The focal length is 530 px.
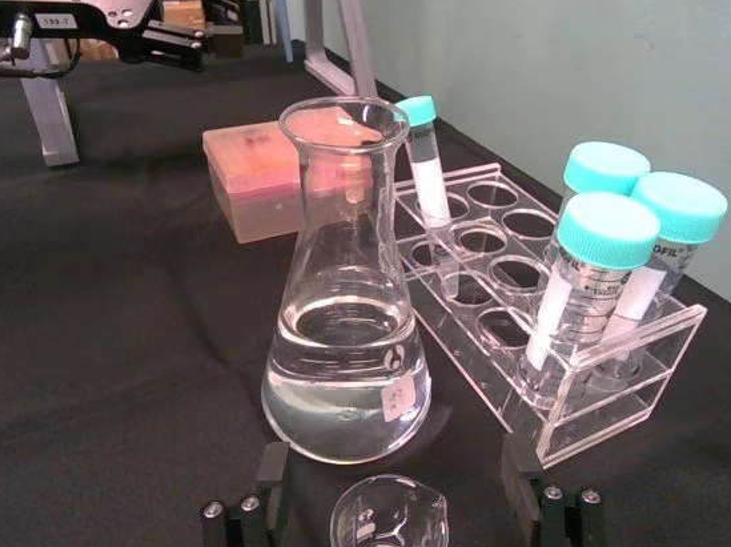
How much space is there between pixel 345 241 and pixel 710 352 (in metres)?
0.247

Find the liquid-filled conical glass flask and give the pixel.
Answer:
(346, 354)

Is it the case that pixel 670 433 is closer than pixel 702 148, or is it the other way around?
pixel 670 433

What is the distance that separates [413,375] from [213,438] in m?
0.102

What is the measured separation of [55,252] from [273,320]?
6.82 inches

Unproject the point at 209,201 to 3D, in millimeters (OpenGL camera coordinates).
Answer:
(-126, 58, -427)

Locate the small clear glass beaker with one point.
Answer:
[385,529]

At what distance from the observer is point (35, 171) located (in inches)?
18.03

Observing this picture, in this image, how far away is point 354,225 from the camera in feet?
0.627

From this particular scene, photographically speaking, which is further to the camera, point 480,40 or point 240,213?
point 480,40

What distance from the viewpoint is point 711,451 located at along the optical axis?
0.830ft

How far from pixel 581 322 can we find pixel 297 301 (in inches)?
4.54

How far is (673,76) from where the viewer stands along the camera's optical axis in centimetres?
60.4

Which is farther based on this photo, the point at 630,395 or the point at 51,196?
the point at 51,196

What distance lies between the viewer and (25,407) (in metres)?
0.265

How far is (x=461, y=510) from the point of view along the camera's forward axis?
0.228 meters

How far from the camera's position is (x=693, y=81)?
0.586m

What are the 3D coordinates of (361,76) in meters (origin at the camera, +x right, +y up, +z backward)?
(-0.004, 0.217, -0.576)

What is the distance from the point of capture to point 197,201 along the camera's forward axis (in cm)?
42.7
